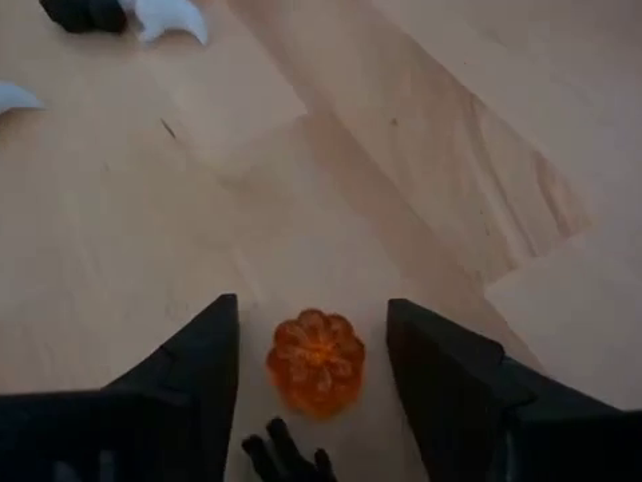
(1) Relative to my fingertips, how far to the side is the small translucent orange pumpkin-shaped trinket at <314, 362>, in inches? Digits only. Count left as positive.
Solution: 0.2
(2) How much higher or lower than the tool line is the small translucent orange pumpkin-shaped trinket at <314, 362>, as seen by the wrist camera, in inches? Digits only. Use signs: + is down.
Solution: 0.2
